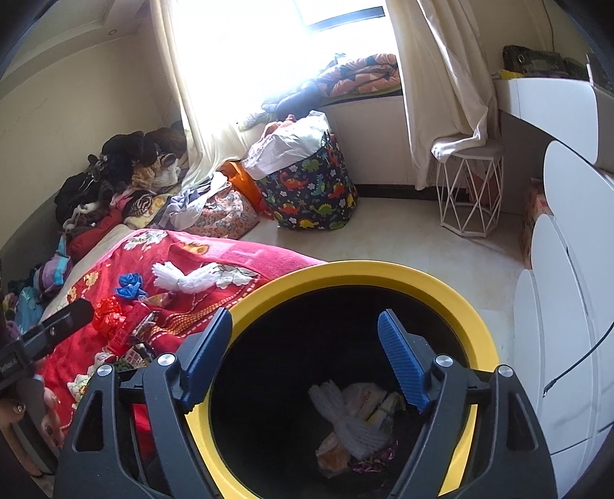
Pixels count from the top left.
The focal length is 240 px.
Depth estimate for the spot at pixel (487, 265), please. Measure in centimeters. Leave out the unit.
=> 77
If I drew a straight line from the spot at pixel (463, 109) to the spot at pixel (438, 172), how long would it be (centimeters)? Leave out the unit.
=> 34
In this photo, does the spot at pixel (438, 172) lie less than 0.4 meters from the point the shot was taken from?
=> No.
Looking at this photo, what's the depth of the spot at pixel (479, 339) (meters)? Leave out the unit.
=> 0.14
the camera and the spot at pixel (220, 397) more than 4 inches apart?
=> Yes.
